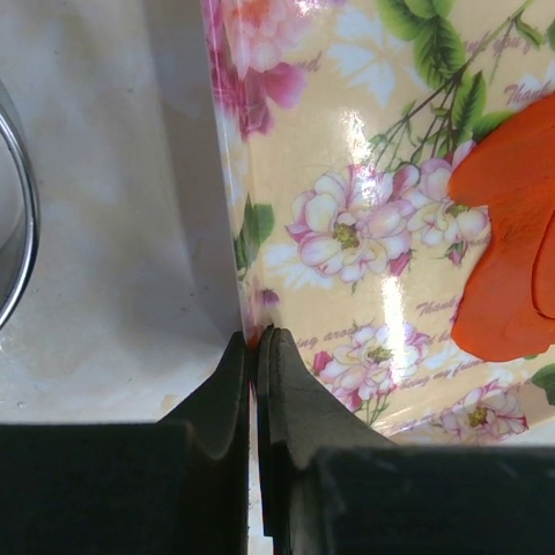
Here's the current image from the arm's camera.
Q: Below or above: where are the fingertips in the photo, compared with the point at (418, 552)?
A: above
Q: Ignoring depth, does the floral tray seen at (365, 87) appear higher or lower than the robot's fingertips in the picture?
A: higher
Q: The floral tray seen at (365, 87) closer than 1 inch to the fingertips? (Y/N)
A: N
